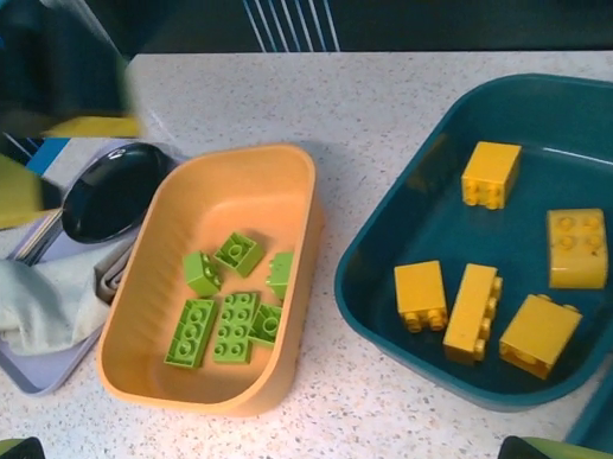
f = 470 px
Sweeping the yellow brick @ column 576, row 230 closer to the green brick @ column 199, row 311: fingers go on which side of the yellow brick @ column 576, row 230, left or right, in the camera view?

right

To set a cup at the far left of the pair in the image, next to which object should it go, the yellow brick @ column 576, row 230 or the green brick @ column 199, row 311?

the green brick

